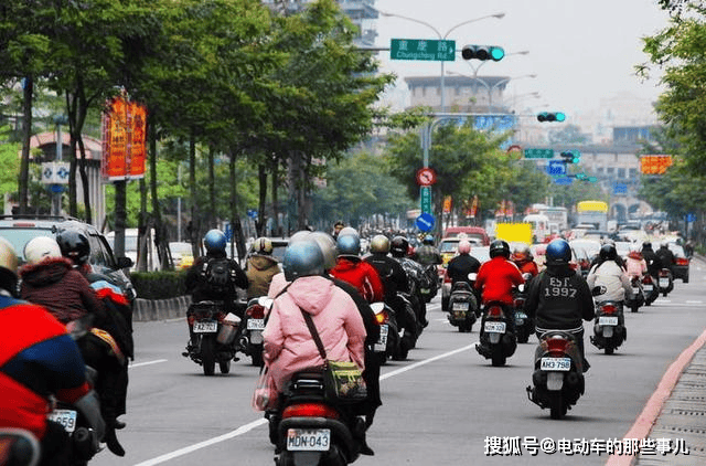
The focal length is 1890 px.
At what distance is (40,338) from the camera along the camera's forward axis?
21.2ft

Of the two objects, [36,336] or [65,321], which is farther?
[65,321]

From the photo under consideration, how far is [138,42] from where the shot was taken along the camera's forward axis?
1375 inches

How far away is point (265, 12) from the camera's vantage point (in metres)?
51.3

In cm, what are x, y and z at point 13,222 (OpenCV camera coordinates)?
(-425, -13, 2367)

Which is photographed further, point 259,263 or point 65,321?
point 259,263

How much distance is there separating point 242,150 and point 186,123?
33.2 ft

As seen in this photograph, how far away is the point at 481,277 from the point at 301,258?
48.2 ft

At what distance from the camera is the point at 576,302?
17.9 m

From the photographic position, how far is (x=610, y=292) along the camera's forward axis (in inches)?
1110

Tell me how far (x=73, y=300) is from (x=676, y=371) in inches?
556

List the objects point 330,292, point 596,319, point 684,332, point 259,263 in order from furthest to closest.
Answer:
point 684,332 → point 596,319 → point 259,263 → point 330,292

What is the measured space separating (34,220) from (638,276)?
74.6ft

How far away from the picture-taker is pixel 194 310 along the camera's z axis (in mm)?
22922

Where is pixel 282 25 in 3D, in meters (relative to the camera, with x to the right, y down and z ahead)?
(-1.93, -5.70, 52.06)

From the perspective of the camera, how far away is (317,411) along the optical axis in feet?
34.6

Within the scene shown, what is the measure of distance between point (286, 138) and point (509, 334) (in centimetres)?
2704

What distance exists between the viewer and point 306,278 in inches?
422

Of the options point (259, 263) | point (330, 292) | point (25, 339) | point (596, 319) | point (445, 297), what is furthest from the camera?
point (445, 297)

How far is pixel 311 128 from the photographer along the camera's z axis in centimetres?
5309

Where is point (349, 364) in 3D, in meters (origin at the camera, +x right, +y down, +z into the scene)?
(-0.02, 0.74, 10.59)

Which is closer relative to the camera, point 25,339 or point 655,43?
point 25,339

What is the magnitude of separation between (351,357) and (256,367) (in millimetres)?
14111
